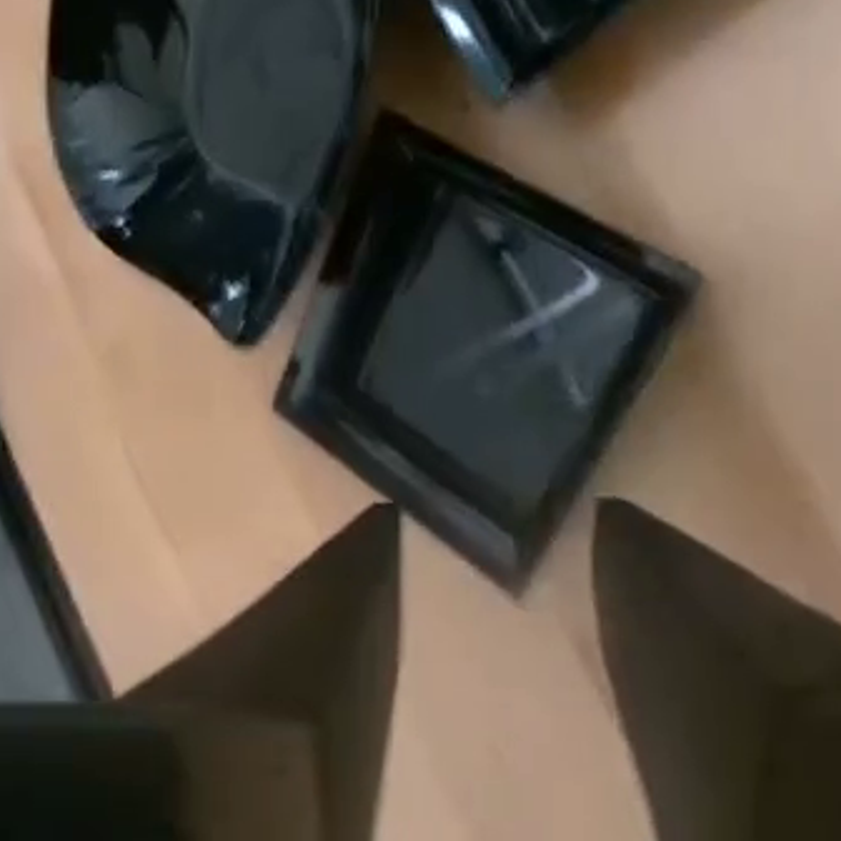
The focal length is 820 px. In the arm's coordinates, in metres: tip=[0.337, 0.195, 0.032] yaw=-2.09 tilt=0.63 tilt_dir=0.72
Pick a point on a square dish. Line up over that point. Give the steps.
Square dish: pixel (484, 379)
Spot straight below the gripper: (595, 484)
Offset right in the picture: about -0.021 m
Offset up in the picture: about 0.016 m
Picture right, in the arm's axes = (cos(yaw), sin(yaw)) = (cos(-2.09), sin(-2.09)) = (-0.496, -0.868)
Picture up, in the arm's axes = (-sin(yaw), cos(yaw)) = (0.868, -0.496)
Move = offset right * picture right + offset up * picture up = -0.021 * (-0.496, -0.868) + 0.016 * (0.868, -0.496) = (0.024, 0.010) m
New position = tip + move = (0.337, 0.195) + (0.024, 0.010) = (0.361, 0.205) m
Length of the move = sqrt(0.024^2 + 0.010^2) = 0.026 m
Lined up before the move (within 0.02 m)? 0.026 >= 0.02, so no
